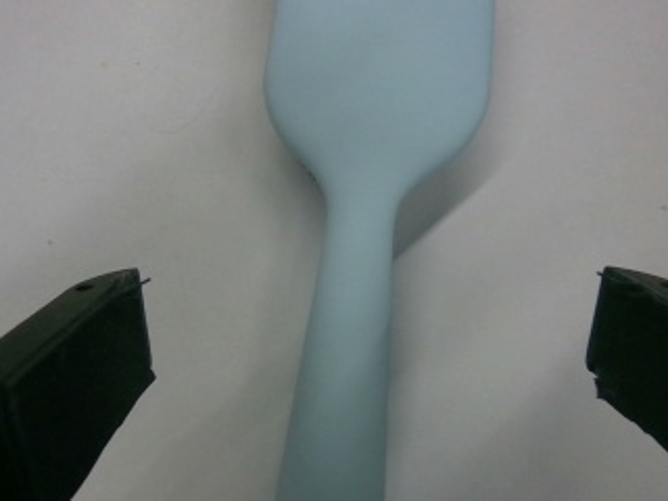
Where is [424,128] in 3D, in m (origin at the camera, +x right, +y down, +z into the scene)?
(0.027, -0.037, 0.136)

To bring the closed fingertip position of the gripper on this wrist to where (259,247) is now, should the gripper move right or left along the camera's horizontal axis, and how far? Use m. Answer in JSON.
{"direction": "left", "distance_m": 0.035}

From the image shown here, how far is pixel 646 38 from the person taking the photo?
0.599ft

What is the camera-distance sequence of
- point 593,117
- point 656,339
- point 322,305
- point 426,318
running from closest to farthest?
1. point 656,339
2. point 322,305
3. point 426,318
4. point 593,117

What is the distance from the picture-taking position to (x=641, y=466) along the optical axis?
5.34 inches

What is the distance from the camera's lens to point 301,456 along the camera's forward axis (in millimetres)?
119

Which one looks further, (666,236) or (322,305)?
(666,236)

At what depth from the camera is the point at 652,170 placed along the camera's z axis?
165 millimetres

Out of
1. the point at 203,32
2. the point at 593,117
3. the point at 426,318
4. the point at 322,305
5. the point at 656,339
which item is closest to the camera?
the point at 656,339

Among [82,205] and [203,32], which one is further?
[203,32]

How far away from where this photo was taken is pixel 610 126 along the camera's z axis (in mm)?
171

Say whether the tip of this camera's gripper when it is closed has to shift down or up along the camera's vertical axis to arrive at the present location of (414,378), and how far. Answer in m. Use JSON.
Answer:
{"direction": "down", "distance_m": 0.034}

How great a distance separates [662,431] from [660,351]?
0.012 meters

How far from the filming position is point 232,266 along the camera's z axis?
0.160 meters

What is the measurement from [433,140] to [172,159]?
0.328 feet

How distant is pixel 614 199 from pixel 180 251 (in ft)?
0.515

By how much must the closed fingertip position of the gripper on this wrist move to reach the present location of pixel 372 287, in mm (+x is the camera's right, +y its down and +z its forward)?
(2, 3, 15)

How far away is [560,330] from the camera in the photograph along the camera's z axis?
5.86 inches

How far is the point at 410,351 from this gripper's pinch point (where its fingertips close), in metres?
0.046

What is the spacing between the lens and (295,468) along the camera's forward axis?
0.119 meters

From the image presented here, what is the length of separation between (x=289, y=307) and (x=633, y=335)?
103 millimetres

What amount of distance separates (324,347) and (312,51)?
0.298 feet

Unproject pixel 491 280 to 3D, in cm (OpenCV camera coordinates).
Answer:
(5.4, 1.0, 15.5)

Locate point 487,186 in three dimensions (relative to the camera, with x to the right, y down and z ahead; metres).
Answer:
(0.056, -0.023, 0.165)

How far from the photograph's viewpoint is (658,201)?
16.1 cm

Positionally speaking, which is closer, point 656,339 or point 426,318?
point 656,339

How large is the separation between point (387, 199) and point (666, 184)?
0.357 ft
